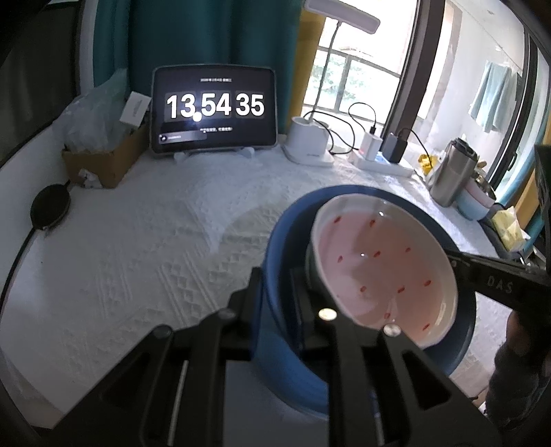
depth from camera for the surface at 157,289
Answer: 0.179 meters.
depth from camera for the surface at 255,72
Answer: 0.347 meters.
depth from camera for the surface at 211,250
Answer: 0.226 meters.
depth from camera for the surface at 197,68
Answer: 0.302 meters.
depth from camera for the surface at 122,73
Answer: 0.220 meters.
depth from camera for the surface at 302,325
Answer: 0.072 meters.
